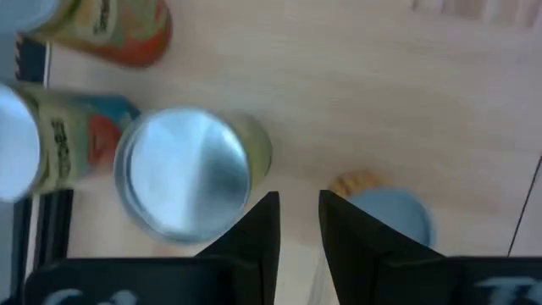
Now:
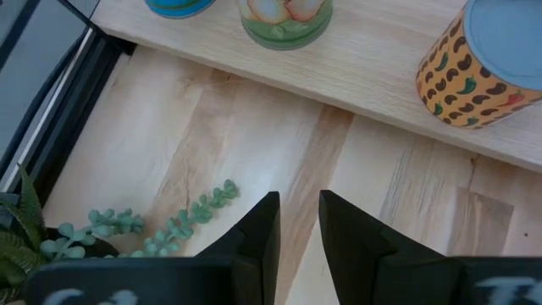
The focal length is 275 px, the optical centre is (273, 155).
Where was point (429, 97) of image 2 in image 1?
hidden
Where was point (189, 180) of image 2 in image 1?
hidden
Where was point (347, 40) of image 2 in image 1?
[262, 180]
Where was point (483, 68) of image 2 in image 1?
hidden
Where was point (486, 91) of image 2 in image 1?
hidden
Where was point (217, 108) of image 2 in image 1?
hidden
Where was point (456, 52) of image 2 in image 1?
hidden
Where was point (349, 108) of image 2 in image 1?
hidden
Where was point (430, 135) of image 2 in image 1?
hidden
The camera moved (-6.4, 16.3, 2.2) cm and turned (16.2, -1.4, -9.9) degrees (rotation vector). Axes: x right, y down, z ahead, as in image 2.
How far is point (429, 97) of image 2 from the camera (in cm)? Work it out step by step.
In image 1: hidden, so can't triangulate
Estimated depth: about 16.8 cm
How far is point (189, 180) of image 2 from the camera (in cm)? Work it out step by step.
In image 1: hidden, so can't triangulate
Estimated depth: about 23.3 cm
